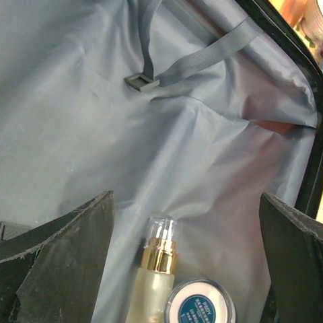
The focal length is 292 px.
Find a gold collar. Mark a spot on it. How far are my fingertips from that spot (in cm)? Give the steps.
Where the fingertips would meet: pixel (185, 198), depth ≈ 14.9 cm
Gold collar: pixel (159, 259), depth ≈ 28.2 cm
Ahead = object depth - fingertip depth = 28.2 - 14.9 = 13.3 cm
Right of the fingertips ≈ -2.7 cm
Down from the fingertips ≈ 7.5 cm
Straight-line distance = sqrt(ahead^2 + right^2 + down^2) = sqrt(13.3^2 + (-2.7)^2 + 7.5^2) = 15.5 cm
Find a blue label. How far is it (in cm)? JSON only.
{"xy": [201, 306], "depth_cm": 26.0}
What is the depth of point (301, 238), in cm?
9.4
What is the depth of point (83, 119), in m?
0.291
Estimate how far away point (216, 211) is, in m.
0.331
